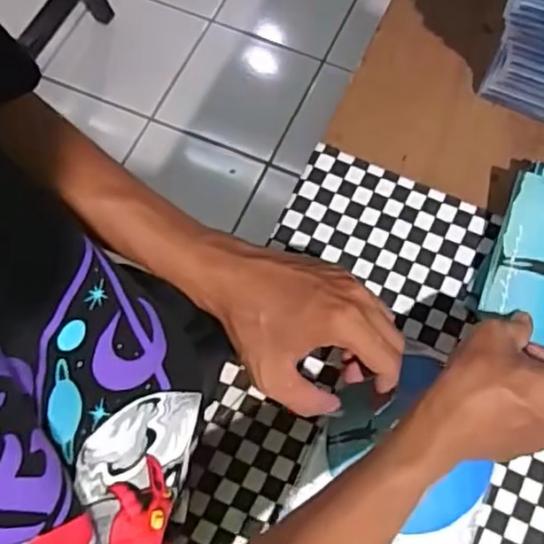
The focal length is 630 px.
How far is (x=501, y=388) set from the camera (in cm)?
36.1

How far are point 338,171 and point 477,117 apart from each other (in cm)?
12.8

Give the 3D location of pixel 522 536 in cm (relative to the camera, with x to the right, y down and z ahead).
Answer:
(17.0, 17.8, 42.4)

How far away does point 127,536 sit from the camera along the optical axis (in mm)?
336

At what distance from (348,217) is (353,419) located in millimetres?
152

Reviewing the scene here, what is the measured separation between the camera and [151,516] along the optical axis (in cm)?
34.3

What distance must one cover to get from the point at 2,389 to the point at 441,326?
326 mm

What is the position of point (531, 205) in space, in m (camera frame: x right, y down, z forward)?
(0.193, -0.049, 0.447)

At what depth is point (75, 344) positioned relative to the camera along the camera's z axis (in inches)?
11.33

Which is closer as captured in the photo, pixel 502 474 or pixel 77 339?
pixel 77 339

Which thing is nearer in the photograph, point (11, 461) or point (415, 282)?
point (11, 461)

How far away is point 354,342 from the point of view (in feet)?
1.23

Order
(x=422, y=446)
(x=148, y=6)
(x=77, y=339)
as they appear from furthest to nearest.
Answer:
(x=148, y=6)
(x=422, y=446)
(x=77, y=339)

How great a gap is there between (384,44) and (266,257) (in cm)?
25.6

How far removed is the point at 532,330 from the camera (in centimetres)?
42.4

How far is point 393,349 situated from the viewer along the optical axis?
38.4cm

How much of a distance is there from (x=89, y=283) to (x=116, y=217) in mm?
111

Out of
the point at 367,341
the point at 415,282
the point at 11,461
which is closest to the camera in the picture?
the point at 11,461

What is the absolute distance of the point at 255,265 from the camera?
396mm

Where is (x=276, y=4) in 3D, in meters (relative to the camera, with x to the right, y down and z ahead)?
(0.014, -0.742, 1.711)

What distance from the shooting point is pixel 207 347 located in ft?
1.46

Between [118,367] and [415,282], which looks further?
[415,282]

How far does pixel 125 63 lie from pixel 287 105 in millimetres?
442
